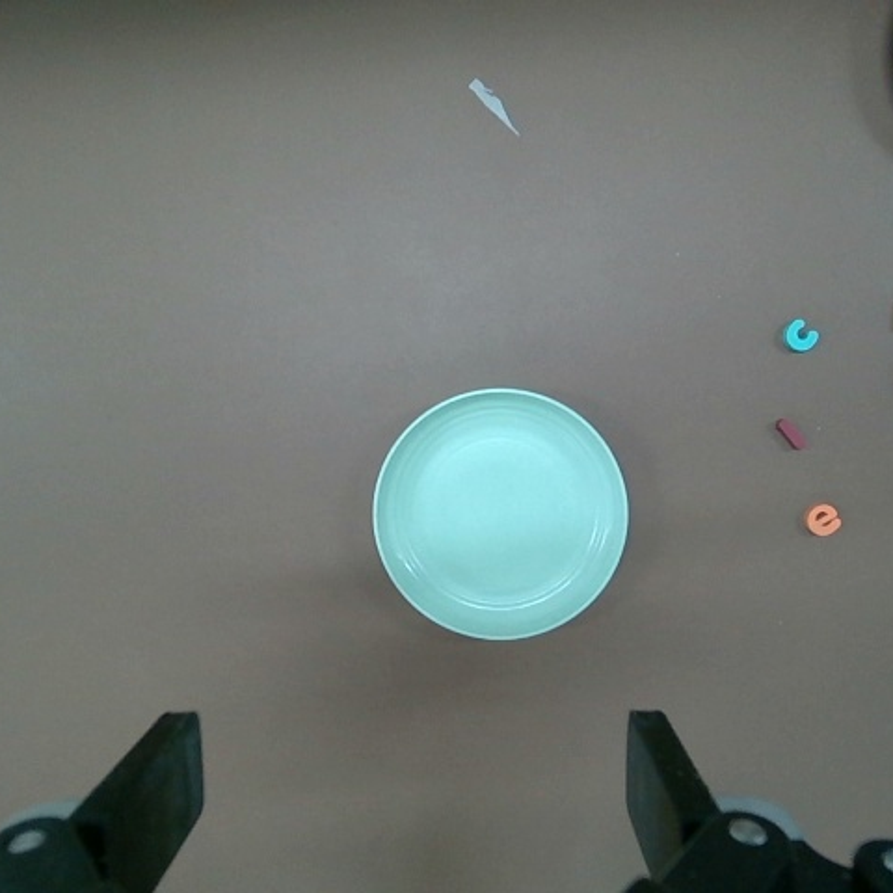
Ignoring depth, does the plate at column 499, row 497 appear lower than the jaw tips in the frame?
no

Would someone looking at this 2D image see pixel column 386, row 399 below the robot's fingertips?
no

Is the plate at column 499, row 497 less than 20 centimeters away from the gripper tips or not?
no

